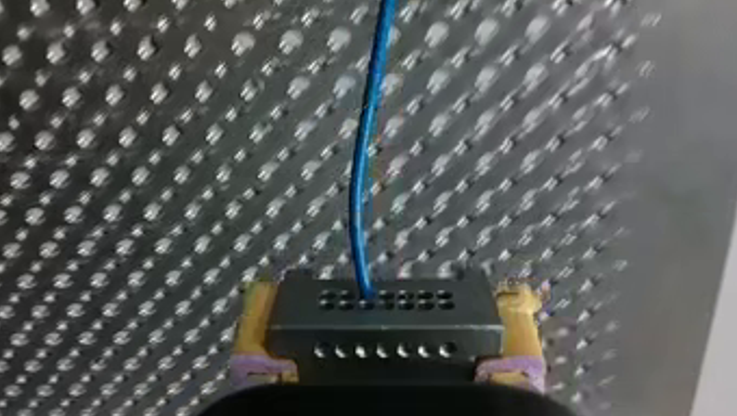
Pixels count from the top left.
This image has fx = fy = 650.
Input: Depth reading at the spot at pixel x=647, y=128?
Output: 276 mm
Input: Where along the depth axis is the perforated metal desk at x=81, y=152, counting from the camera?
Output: 304 mm
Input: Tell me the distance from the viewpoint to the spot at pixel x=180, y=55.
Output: 276 mm
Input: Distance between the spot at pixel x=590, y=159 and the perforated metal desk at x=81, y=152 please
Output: 230 mm
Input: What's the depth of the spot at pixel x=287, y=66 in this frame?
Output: 275 mm
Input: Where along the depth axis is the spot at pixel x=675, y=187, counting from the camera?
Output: 290 mm
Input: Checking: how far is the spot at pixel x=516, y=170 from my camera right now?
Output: 291 mm
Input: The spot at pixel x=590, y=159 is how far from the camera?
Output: 286 mm
